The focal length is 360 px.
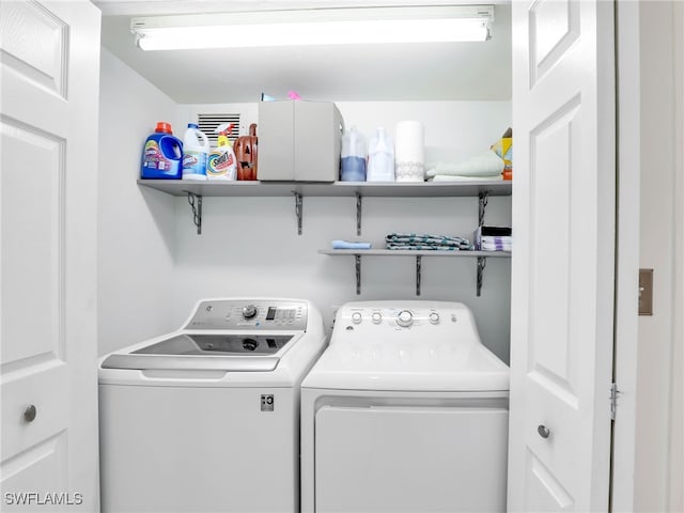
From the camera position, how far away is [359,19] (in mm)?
1508

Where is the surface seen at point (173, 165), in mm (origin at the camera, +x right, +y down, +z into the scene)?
(-937, -509, 2008)

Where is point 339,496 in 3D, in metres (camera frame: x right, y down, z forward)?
(-0.01, 0.87, 1.30)

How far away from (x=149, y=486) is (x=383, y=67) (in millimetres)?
2146

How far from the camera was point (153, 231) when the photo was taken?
215cm

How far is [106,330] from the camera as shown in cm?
179

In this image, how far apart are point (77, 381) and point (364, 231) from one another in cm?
162

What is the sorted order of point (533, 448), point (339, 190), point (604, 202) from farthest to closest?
point (339, 190) > point (533, 448) > point (604, 202)

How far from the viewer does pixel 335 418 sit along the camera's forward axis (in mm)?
1303

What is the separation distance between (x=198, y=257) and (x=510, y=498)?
2088 mm

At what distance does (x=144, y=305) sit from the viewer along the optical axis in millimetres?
2094

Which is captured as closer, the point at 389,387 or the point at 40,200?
the point at 40,200

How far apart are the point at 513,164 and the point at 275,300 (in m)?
1.44

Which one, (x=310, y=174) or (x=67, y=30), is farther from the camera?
(x=310, y=174)

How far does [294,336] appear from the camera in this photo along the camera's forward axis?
1.85 m

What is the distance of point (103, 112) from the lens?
1.74m

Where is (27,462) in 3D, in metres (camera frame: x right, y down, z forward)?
(-0.90, 0.59, 1.04)

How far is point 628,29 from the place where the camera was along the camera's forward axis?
2.45ft

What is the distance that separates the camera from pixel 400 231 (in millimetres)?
2299

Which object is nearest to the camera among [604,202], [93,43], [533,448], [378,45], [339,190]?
[604,202]

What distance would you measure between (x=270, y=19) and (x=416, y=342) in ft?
5.38

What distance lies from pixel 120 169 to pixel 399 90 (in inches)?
63.2

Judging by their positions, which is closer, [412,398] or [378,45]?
[412,398]
